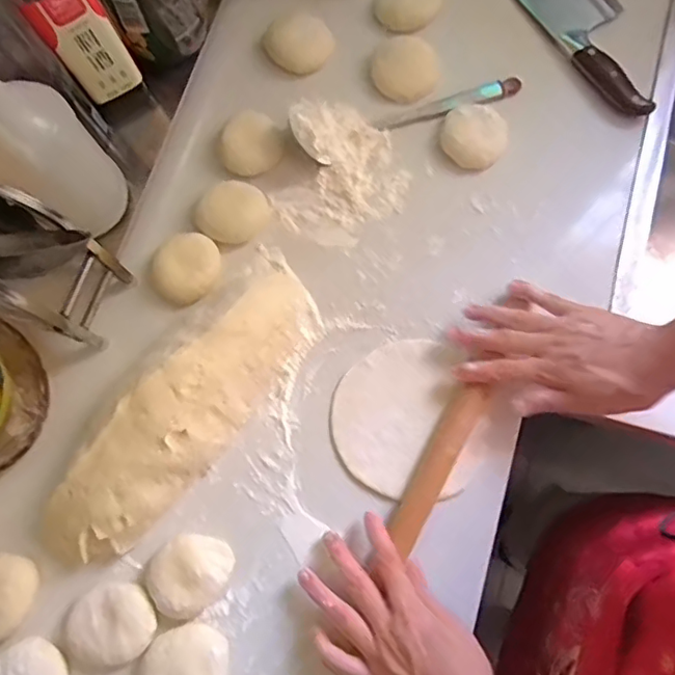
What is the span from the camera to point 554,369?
1.587 feet

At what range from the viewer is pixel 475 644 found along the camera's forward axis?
1.500 feet

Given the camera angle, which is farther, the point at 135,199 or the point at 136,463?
the point at 135,199

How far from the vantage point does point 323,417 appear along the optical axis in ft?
1.807

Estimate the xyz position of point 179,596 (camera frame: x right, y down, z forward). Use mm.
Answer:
(-135, 221, 495)

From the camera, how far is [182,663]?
488 millimetres

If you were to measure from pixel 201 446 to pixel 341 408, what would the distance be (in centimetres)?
13.3

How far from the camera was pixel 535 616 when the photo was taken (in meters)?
0.623

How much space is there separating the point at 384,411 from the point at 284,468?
0.108 metres

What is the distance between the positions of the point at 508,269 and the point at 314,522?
309 millimetres

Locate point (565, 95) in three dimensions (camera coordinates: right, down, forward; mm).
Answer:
(240, -255, 610)

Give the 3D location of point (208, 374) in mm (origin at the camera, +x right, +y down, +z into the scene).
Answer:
(-113, 32, 504)

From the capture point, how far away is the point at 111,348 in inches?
22.61

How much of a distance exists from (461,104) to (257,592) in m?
0.518

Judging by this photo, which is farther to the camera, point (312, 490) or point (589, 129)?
point (589, 129)

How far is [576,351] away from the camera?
0.479 m

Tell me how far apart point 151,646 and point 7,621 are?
129 millimetres

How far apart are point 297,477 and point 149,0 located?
1.494 feet

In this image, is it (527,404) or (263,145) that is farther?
(263,145)

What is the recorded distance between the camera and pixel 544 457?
1.187 metres

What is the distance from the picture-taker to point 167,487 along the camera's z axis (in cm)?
50.8
